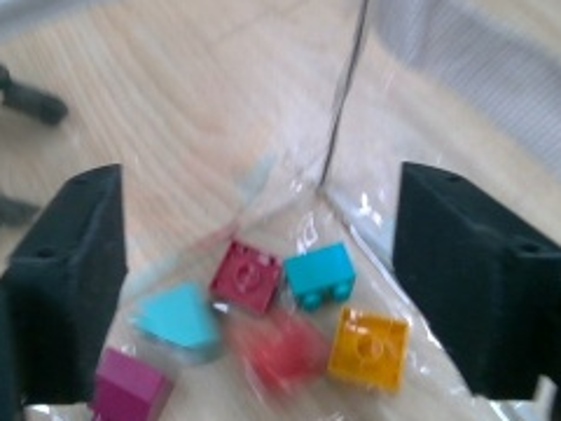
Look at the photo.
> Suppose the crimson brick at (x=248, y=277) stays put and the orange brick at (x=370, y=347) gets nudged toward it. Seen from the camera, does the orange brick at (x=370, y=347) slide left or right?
Left
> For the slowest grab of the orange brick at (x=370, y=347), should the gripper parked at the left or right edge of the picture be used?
Left
